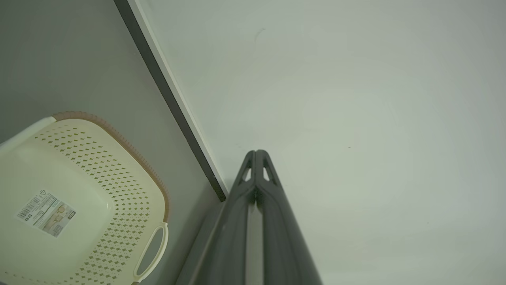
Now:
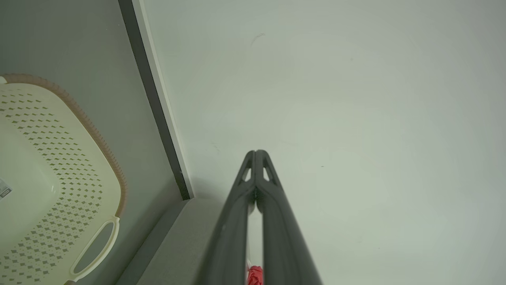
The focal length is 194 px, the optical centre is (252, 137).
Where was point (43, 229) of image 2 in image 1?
[106, 242]
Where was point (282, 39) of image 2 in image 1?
[283, 28]
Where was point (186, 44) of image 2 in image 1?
[196, 56]
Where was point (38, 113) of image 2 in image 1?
[85, 143]
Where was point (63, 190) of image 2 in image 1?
[116, 207]
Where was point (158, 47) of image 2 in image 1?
[172, 65]
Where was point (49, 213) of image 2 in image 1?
[108, 228]
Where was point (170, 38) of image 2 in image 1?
[181, 54]
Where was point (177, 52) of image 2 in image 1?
[189, 65]
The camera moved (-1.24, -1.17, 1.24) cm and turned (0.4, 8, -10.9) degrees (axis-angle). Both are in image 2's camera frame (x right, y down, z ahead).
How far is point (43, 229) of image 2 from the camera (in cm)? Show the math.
In image 1: (106, 242)
Lens distortion: too large to triangulate
Estimated depth ≈ 31.1 cm
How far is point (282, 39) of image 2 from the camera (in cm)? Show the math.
In image 1: (283, 28)
Lens distortion: small
Corrected for the turn = (283, 28) rotated by (-0.4, -8, 10.9) degrees = (275, 37)
Disparity in x = 275 - 282 = -7 px, too small to triangulate
Estimated depth ≈ 43.1 cm
